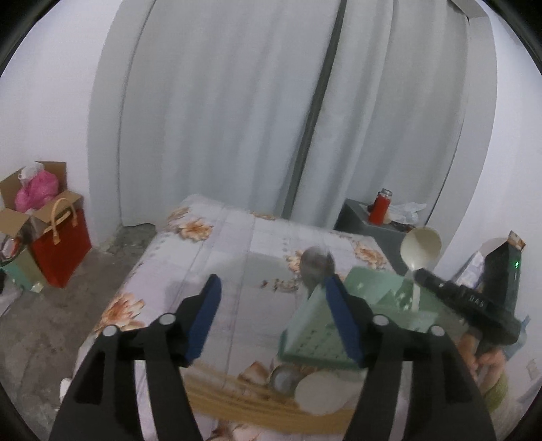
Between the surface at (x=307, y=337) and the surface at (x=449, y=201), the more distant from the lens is the surface at (x=449, y=201).
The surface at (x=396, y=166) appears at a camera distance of 0.982 metres.
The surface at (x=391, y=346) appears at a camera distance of 0.058 metres.
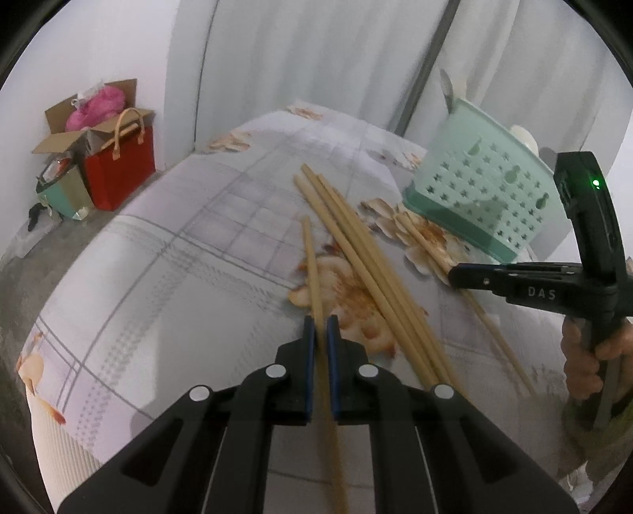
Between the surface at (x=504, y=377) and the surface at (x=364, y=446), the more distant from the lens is the surface at (x=504, y=377).
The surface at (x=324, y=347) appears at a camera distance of 0.116 metres.
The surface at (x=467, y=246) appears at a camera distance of 0.241 metres.
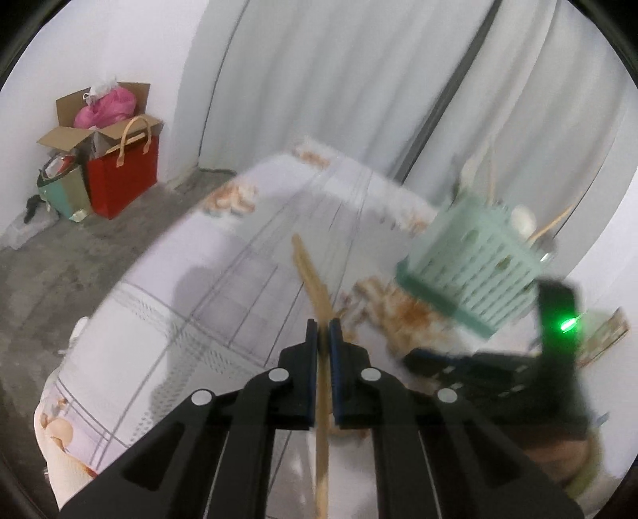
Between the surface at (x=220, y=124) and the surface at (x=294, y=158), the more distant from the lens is the surface at (x=220, y=124).
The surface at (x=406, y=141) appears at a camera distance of 0.862 metres.
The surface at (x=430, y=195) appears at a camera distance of 0.952 metres.
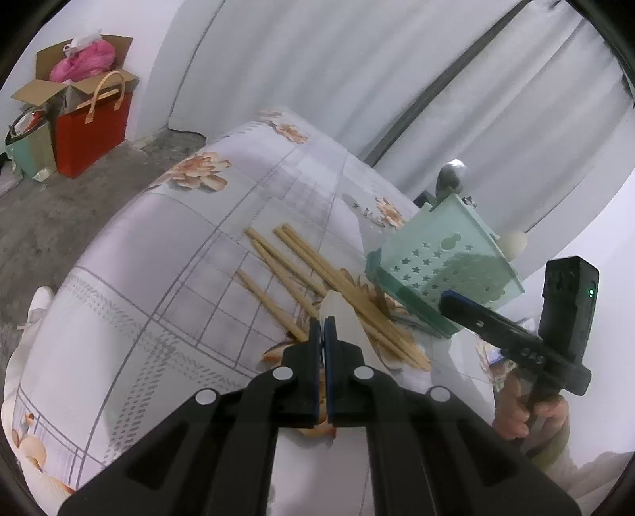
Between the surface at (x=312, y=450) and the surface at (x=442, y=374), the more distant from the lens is the surface at (x=442, y=374).
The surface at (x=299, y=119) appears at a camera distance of 0.506 metres.
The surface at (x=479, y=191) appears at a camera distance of 1.002 metres.
